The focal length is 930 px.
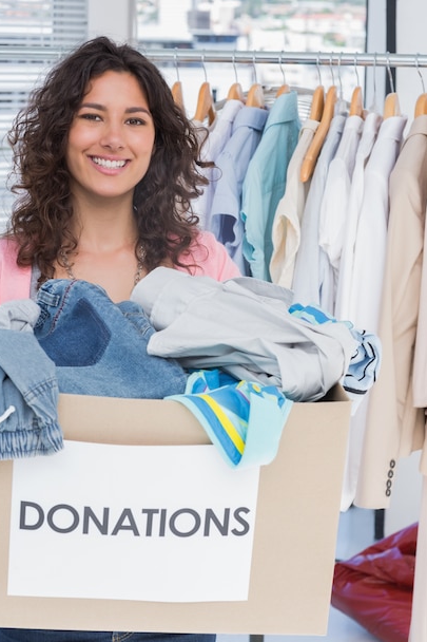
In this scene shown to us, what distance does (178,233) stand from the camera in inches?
63.1

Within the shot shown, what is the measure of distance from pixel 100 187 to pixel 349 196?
2.41 ft

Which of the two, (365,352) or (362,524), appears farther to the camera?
(362,524)

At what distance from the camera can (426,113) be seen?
6.95 ft

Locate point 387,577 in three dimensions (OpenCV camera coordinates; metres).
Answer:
(0.51, 0.74, 2.70)

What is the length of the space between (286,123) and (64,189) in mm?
791

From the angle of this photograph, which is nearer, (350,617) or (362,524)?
(350,617)

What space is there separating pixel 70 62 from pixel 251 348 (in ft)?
2.60

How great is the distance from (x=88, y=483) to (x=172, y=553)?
0.11 metres

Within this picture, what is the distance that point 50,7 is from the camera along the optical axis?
304cm

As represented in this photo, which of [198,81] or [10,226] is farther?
[198,81]

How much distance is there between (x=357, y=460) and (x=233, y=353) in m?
1.11

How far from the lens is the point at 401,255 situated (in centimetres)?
195

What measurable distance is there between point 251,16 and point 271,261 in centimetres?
330

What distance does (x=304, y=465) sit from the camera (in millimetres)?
923

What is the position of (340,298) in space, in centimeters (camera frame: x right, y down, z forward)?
(27, -5, 201)

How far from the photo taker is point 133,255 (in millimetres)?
1565

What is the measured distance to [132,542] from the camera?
93 cm

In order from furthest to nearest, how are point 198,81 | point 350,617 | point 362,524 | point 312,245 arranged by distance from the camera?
point 198,81, point 362,524, point 350,617, point 312,245

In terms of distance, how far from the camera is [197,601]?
952mm

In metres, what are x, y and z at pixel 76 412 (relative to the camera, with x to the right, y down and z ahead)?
(-0.13, 0.09, 0.89)

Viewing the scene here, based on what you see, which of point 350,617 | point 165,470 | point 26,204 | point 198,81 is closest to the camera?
point 165,470

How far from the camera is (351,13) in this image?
486cm
